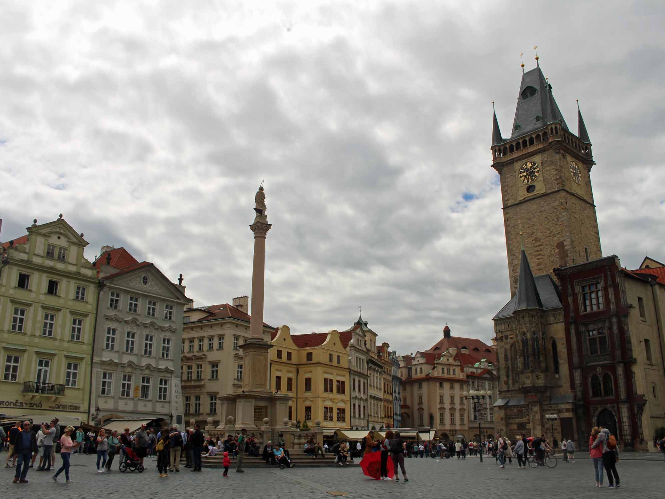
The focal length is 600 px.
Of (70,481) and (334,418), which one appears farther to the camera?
(334,418)

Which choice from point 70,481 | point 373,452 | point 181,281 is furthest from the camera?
point 181,281

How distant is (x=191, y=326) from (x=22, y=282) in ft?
67.4

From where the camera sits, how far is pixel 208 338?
56.6 meters

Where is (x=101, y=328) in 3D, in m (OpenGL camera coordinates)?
(-16.64, -5.73, -43.15)

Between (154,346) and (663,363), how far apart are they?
40.1 meters

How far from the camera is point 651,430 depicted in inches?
1696

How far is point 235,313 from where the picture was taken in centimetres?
5859

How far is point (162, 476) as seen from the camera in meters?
18.3

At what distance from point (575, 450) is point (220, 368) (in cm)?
3059

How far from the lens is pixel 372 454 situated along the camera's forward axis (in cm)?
1950

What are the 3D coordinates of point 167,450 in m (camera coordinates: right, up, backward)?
(-5.29, -6.43, -19.15)

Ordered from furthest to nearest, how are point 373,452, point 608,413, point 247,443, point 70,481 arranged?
point 608,413
point 247,443
point 373,452
point 70,481

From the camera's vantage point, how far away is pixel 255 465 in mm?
24216

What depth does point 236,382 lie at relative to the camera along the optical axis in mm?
54150

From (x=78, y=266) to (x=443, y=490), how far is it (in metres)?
34.7

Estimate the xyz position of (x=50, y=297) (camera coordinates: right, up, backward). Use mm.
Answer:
(-19147, -3237, -40519)

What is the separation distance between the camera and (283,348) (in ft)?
204

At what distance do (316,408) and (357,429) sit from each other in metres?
5.69

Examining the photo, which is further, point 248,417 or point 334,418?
point 334,418

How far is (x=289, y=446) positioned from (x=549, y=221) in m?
39.8

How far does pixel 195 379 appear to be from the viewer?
55.7 m

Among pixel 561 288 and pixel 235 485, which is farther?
pixel 561 288
